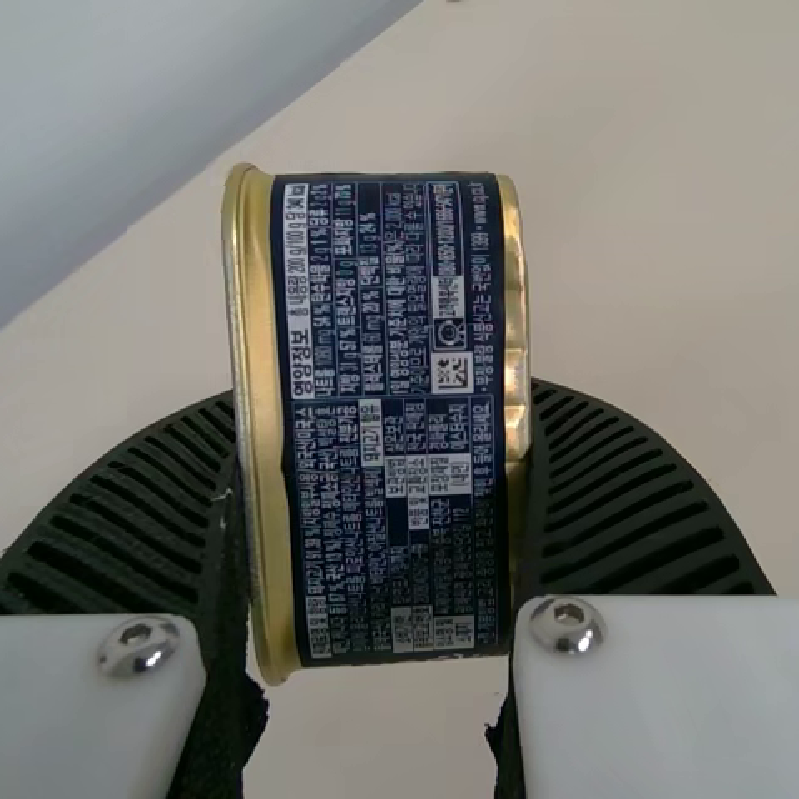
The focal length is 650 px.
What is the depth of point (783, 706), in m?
0.061
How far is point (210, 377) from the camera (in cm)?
31.7
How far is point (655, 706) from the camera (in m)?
0.061
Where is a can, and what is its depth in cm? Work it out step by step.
Location: (377, 287)
Opposite edges: (368, 175), (404, 660)
Apparent size = √((404 - 368)² + (660 - 175)²) = 486 px
True size ≈ 8.0 cm
Distance from the camera = focal length · true size / apparent size = 650 · 8.0 / 486 = 10.7 cm
